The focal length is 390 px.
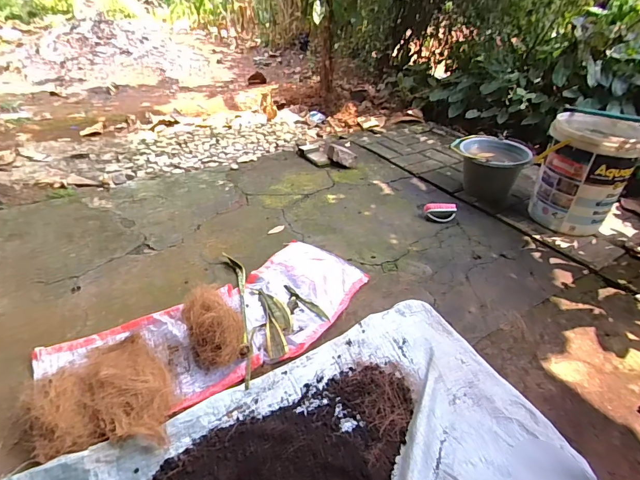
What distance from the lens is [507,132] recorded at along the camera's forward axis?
2347 millimetres

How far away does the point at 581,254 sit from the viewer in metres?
1.30

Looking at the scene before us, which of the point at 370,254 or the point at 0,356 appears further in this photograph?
the point at 370,254

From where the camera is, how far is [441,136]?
244.0cm

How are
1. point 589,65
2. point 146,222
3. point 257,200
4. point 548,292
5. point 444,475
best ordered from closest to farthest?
point 444,475 < point 548,292 < point 146,222 < point 257,200 < point 589,65

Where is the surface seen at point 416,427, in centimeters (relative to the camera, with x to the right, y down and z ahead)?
(19.2, 37.1, 75.5)

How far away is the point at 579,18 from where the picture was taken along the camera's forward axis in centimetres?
218.1

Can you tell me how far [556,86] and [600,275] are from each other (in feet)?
5.12

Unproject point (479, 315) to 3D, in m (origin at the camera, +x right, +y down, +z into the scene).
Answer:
(0.445, 0.210, 1.043)

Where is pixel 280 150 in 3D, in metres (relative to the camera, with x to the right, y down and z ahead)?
(-0.206, -0.478, 2.110)

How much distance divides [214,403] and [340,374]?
267mm

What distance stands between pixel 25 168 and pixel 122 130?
0.62 metres

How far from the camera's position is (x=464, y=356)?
2.971ft

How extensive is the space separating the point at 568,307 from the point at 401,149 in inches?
53.43

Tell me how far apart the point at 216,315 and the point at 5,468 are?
43.2 cm

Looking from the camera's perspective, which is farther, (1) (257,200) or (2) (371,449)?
(1) (257,200)

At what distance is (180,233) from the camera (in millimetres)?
1389

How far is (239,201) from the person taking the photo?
1.60 m

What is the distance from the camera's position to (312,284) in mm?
1114

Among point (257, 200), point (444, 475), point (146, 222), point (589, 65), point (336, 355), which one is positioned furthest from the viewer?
point (589, 65)

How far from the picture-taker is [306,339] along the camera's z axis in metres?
0.95

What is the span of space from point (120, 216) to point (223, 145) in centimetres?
80.9

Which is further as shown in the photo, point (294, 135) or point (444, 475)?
point (294, 135)
